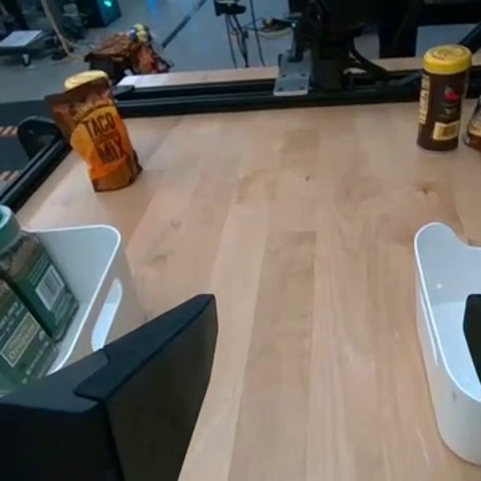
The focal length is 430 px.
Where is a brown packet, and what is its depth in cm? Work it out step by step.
Location: (84, 111)
Opposite edges: (74, 86), (123, 187)
Size in pixels = sqrt((123 - 74)^2 + (187 - 86)^2) = 112 px
True size: about 11.8 cm
Depth = focal length * true size / size in pixels = 430 * 11.8 / 112 = 45.3 cm
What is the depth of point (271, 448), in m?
0.270
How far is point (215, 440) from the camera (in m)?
0.277
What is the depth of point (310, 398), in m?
0.293
